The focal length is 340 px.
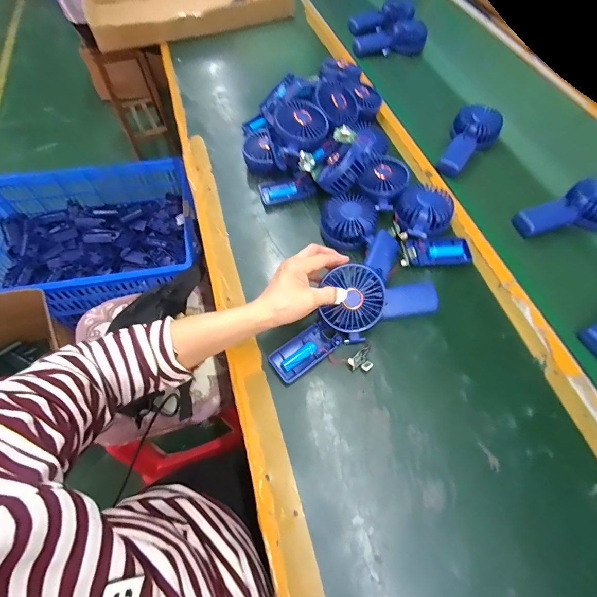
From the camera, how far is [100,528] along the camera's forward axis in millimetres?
204

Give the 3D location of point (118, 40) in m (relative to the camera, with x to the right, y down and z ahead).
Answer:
(-0.449, -0.645, 0.841)

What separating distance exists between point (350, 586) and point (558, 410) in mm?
315

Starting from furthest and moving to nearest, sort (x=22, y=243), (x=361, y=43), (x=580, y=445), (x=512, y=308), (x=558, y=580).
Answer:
1. (x=22, y=243)
2. (x=361, y=43)
3. (x=512, y=308)
4. (x=580, y=445)
5. (x=558, y=580)

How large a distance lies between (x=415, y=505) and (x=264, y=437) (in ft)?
0.59

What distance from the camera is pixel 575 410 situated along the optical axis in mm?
420

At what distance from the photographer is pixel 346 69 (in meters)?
0.71

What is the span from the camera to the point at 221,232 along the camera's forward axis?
0.56 m

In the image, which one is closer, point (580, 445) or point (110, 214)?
point (580, 445)

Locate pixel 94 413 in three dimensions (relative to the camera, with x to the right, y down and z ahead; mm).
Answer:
(-192, 108, 318)

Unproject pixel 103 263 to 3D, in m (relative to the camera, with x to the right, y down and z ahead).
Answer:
(-0.635, -0.115, 1.097)

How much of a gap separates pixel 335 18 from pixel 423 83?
0.57 m

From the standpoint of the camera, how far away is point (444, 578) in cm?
33.7

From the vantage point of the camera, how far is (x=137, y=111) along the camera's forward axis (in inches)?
75.14

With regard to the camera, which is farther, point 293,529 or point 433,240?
point 433,240

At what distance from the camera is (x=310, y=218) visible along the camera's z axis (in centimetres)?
58.6

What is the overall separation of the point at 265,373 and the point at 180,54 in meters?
0.92

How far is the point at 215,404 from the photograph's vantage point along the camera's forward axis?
66.4 cm

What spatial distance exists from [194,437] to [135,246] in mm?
676

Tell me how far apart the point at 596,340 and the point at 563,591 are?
0.963 ft

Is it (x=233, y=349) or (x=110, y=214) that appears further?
(x=110, y=214)

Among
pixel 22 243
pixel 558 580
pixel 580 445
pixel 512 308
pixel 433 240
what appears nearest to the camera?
pixel 558 580

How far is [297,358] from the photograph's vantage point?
1.422 feet
